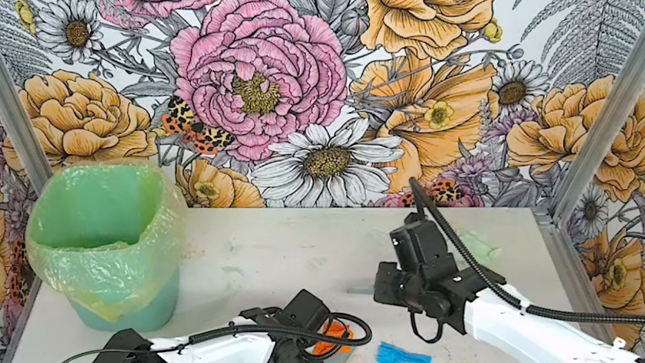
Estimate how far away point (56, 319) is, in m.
1.02
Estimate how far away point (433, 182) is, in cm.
122.6
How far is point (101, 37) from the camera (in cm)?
94.2
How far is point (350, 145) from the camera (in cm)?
113.0
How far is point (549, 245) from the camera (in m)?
1.19
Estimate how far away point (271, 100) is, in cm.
104.7
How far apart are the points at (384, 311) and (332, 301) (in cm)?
10.5
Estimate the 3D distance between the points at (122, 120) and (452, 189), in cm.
75.1
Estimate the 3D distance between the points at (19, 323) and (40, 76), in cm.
49.4
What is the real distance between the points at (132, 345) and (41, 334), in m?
0.58
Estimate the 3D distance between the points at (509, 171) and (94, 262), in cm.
92.1
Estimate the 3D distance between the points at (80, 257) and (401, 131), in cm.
68.4
